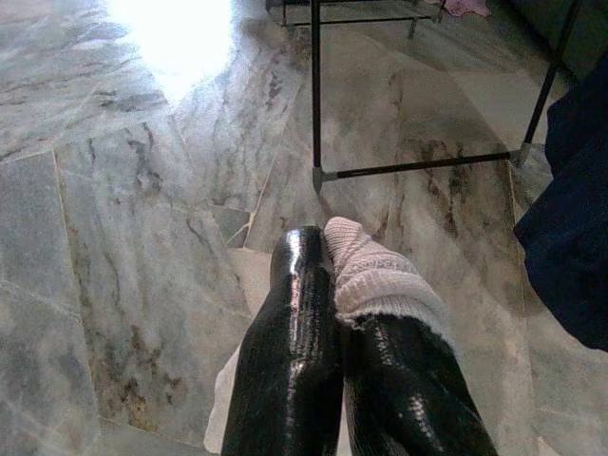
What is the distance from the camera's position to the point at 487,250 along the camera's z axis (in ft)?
2.76

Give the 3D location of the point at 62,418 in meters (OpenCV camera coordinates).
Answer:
(-0.406, 0.318, 0.633)

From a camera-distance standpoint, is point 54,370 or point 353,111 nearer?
point 54,370

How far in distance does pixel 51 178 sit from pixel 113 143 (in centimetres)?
15.8

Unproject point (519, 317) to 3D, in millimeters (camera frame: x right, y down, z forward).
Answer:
(429, 182, 765)

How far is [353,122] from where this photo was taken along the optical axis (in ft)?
3.35

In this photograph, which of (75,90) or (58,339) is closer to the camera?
(58,339)

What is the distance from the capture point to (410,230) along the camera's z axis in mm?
857

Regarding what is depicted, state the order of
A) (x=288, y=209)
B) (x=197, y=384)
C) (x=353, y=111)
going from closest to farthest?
(x=197, y=384), (x=288, y=209), (x=353, y=111)

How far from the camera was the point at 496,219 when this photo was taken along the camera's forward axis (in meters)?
0.89

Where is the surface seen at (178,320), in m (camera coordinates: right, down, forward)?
(-0.244, 0.177, 0.726)

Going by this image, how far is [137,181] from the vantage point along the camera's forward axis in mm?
884

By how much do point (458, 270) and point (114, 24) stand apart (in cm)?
123.3

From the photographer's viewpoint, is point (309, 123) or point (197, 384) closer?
point (197, 384)

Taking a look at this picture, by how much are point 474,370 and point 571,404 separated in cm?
17.6

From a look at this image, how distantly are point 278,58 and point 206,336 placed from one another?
838mm

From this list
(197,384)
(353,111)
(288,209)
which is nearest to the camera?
(197,384)

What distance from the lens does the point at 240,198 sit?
2.877 feet

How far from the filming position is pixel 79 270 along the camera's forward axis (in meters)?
0.77

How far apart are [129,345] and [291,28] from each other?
3.415 feet

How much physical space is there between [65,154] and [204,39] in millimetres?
548

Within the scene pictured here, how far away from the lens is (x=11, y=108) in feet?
3.22

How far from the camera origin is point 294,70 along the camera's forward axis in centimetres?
112.0
